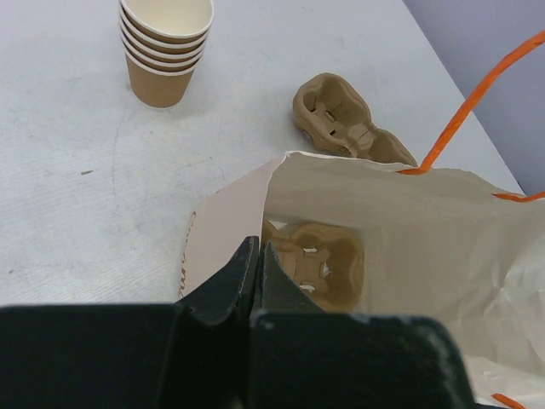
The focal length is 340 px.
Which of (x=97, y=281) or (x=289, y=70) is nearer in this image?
(x=97, y=281)

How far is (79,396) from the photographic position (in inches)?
1.11

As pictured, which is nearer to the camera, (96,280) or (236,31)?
(96,280)

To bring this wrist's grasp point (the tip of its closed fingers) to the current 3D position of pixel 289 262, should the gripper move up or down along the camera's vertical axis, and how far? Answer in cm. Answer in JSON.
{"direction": "down", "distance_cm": 4.5}

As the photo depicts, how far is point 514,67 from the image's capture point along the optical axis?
2.128 ft

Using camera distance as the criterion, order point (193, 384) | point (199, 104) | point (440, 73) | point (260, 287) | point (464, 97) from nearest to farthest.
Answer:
point (193, 384), point (260, 287), point (199, 104), point (440, 73), point (464, 97)

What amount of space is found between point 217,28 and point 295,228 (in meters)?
0.34

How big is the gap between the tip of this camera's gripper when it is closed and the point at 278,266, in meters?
0.04

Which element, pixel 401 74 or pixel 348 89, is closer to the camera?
pixel 348 89

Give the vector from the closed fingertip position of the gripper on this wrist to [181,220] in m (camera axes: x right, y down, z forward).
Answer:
(-0.101, -0.003, 0.249)

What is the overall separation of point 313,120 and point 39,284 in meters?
0.36

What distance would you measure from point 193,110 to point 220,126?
42 mm

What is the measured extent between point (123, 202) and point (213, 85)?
209mm

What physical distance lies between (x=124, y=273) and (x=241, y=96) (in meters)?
0.29

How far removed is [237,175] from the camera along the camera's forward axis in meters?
0.44

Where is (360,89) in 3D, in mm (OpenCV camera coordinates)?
(157, -208, 581)

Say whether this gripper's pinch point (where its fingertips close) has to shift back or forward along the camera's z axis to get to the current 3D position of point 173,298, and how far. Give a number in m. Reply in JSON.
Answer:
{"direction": "forward", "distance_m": 0.219}

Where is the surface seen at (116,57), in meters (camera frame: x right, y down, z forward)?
(-0.201, -0.196, 0.431)

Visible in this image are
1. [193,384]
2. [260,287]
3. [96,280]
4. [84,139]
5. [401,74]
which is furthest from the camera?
[401,74]

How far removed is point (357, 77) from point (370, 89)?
3.2 cm

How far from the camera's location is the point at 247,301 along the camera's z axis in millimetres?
82

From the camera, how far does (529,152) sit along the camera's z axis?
2.220 feet

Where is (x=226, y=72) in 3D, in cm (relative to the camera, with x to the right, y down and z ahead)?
(-6.4, -19.9, 48.8)

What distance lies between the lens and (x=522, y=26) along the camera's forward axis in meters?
0.62

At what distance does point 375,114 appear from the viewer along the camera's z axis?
0.57 metres

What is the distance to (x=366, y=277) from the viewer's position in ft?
1.34

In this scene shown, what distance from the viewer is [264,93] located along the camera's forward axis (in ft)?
1.64
